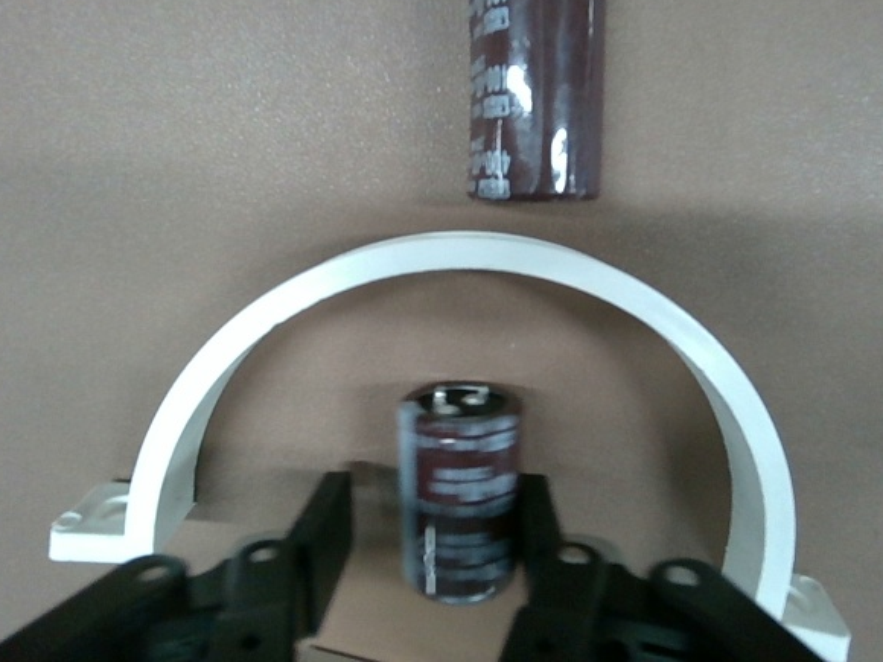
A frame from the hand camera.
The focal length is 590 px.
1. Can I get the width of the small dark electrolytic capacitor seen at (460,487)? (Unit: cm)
2.8 cm
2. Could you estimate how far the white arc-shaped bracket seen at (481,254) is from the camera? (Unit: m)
0.126 m
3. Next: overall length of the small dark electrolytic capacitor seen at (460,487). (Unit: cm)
5.2 cm
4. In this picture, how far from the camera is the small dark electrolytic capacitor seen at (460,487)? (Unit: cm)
13.2 cm
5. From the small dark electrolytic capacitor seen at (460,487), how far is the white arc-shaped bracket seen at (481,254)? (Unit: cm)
5.2 cm
